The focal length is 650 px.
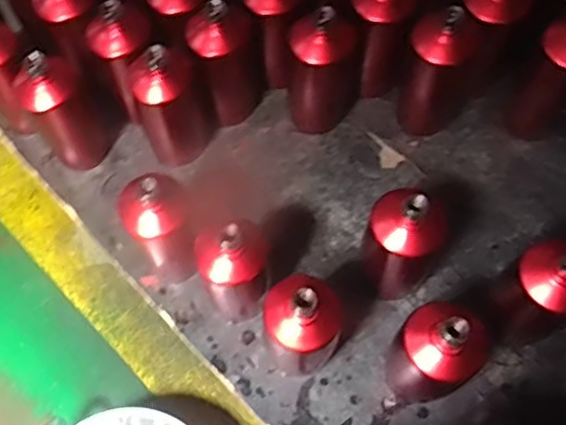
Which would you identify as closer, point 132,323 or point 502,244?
point 502,244

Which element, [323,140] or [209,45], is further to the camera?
[323,140]

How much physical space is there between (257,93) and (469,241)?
354mm

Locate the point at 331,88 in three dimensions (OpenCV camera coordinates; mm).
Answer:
(62, -166, 887)

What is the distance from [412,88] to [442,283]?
0.257m

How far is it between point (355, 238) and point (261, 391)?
0.235 m

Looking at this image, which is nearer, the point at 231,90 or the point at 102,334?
the point at 231,90

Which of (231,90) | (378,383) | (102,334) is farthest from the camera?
(102,334)

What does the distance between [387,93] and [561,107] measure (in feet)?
0.774

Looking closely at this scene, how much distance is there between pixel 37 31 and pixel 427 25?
0.509 metres

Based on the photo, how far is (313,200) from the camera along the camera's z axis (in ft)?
2.962

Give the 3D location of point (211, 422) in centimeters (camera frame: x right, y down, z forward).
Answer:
(-14.7, 42.5, 131.2)

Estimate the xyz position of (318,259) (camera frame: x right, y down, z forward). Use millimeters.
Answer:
(43, 61, 860)

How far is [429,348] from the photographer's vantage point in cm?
64.5

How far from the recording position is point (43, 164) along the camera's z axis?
0.925m

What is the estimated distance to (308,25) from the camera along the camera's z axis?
0.784 meters

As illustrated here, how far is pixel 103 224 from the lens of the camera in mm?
892

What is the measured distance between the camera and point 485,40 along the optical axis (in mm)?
858

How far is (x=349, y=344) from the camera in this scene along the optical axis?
821 millimetres

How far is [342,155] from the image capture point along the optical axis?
936 mm

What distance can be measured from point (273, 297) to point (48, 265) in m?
0.918

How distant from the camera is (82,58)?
889 millimetres

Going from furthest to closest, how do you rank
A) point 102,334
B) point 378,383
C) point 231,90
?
point 102,334 → point 231,90 → point 378,383
